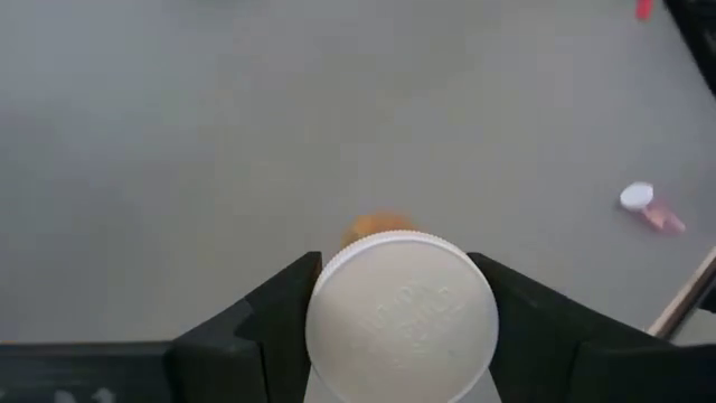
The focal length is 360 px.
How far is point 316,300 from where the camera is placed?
8.1 centimetres

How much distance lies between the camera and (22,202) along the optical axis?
22.3 centimetres

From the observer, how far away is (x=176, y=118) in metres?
0.251

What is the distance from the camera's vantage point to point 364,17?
0.295 meters

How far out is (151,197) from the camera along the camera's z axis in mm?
244

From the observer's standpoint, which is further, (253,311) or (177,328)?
(177,328)

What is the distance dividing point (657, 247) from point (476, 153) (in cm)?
23.1

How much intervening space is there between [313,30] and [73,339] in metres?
0.271

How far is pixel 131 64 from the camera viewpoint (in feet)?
0.803

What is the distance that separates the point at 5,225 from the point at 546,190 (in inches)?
16.07

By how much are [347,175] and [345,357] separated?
210mm

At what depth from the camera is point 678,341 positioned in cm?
37.0

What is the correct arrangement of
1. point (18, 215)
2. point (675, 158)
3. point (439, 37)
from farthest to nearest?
point (675, 158) → point (439, 37) → point (18, 215)

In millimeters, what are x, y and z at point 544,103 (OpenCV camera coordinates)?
(173, -96, 340)

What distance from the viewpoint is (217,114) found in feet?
0.849

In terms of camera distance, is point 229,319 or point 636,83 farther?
point 636,83

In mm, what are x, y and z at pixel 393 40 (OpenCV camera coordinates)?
(27, -137, 300)

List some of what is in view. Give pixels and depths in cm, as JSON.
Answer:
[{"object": "white cap", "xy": [403, 319], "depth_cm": 8.0}]
